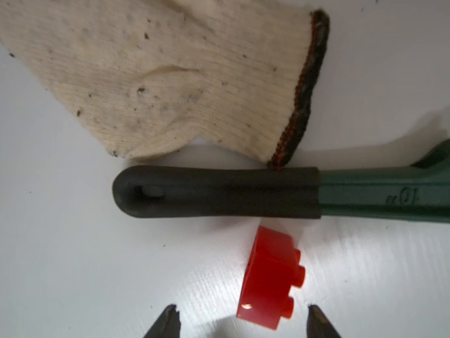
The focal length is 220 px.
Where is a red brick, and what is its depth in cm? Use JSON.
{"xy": [271, 279], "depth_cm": 9.9}
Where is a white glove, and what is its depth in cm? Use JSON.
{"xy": [160, 79], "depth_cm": 10.2}
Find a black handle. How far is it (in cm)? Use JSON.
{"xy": [263, 192], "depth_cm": 10.3}
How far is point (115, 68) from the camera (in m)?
0.104
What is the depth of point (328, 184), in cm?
9.7
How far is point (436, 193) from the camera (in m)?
0.093
